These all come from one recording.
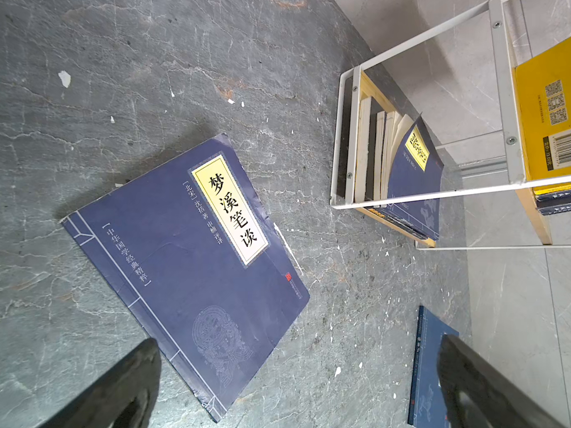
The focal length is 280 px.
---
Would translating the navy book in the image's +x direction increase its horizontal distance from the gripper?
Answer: no
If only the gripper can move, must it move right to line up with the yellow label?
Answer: no
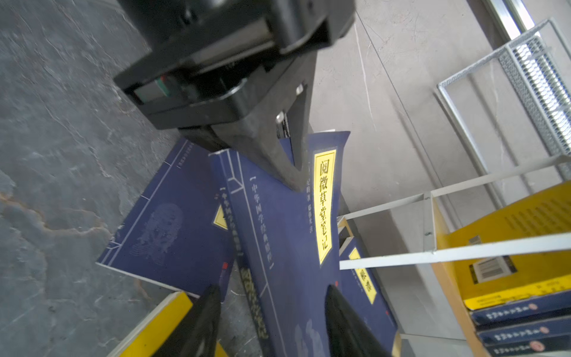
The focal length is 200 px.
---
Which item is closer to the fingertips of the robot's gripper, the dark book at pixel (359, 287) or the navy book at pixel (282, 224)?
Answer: navy book
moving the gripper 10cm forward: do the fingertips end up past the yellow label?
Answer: yes
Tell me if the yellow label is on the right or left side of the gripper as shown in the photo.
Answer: right
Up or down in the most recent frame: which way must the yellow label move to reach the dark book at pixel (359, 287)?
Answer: down
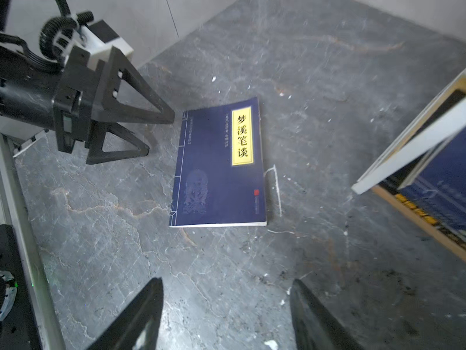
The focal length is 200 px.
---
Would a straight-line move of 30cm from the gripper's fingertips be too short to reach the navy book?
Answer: no
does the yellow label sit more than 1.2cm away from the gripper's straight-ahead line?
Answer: yes
